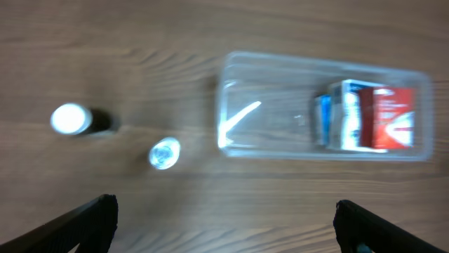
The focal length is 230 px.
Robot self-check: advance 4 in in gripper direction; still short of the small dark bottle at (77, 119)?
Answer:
Yep.
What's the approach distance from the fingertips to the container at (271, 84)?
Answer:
0.318 m.
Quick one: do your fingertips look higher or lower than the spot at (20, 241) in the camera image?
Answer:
Higher.
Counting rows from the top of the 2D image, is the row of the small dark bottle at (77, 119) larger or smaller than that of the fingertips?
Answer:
Smaller.
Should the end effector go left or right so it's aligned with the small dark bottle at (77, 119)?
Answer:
Left.
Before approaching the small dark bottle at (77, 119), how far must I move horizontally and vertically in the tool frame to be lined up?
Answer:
0.150 m left / 0.022 m down.
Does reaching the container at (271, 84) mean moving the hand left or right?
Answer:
Right.
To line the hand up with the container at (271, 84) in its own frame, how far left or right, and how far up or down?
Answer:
0.081 m right / 0.036 m down.
